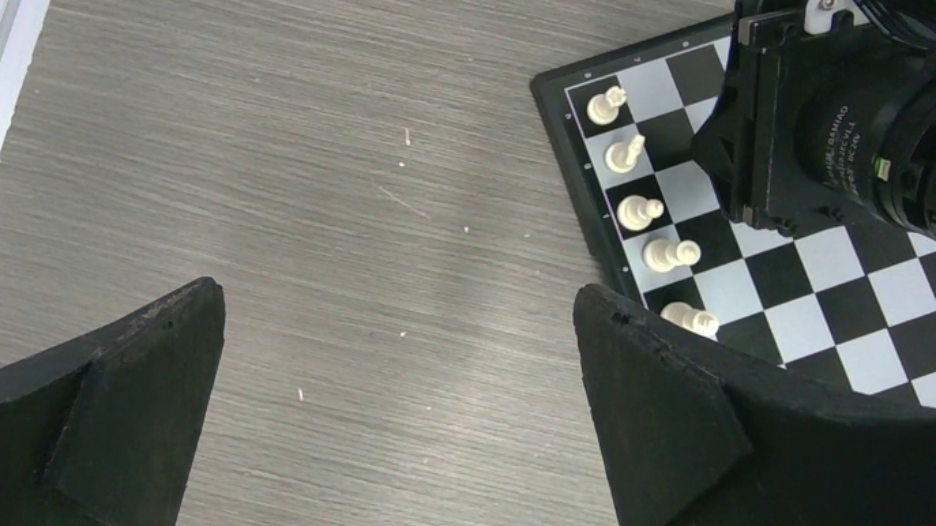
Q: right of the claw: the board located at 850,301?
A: Yes.
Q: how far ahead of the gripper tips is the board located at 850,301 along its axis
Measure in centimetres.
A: 9.8cm ahead.
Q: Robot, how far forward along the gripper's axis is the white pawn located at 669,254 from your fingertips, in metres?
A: Around 0.116m to go.
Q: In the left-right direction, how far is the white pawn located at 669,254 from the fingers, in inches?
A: 5.9in to the right or so.
